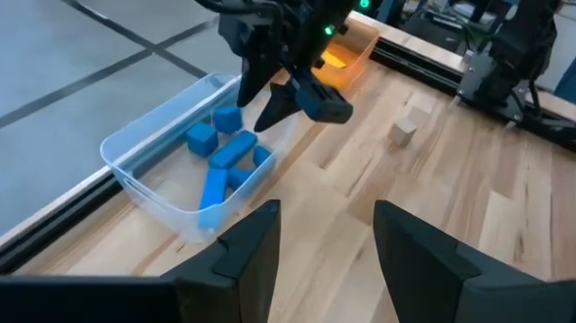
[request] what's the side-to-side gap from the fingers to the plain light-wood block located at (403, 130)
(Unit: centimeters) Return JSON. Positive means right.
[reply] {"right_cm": 14}
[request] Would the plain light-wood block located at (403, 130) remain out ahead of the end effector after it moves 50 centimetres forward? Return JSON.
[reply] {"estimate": false}
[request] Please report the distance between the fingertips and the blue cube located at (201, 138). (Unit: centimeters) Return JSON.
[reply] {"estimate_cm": 34}
